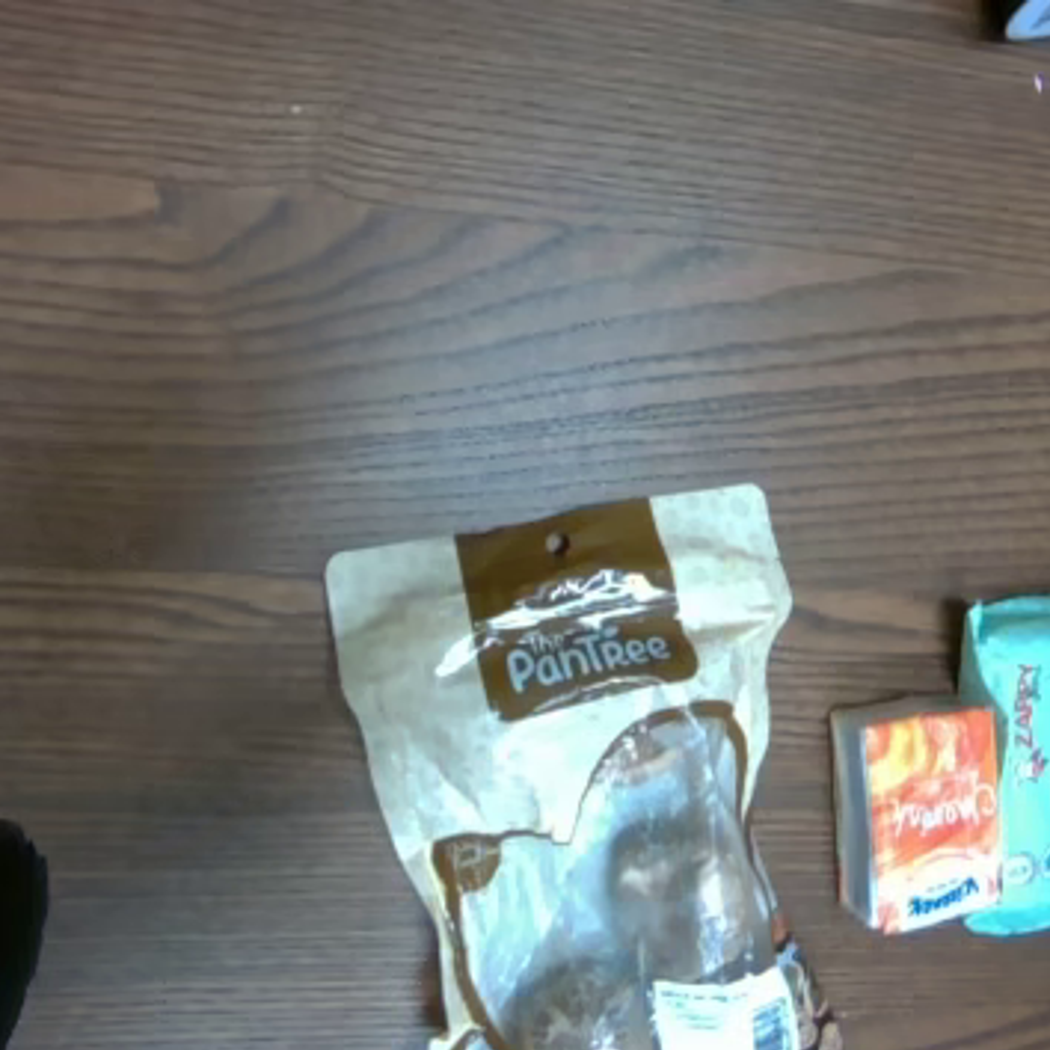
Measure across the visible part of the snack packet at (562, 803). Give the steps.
Actual size ≈ 12.7 cm
Opposite edges: (390, 826), (755, 779)
Size in pixels = √((755 - 390)² + (826 - 779)²) = 368 px
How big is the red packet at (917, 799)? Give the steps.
Actual size ≈ 7.9 cm
Opposite edges: (912, 700), (924, 926)
Size in pixels = √((924 - 912)² + (926 - 700)²) = 226 px
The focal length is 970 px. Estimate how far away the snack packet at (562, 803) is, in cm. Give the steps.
Distance from the camera = focal length × actual size / size in pixels = 970 × 12.7 / 368 = 33.5 cm
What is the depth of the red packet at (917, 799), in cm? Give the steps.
Distance from the camera = focal length × actual size / size in pixels = 970 × 7.9 / 226 = 33.9 cm
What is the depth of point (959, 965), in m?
0.371
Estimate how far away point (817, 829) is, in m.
0.355
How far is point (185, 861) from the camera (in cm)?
31.2
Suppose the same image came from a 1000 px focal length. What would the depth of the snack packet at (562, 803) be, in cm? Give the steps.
Distance from the camera = focal length × actual size / size in pixels = 1000 × 12.7 / 368 = 34.5 cm
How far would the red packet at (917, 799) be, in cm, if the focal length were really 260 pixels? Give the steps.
Distance from the camera = focal length × actual size / size in pixels = 260 × 7.9 / 226 = 9.1 cm
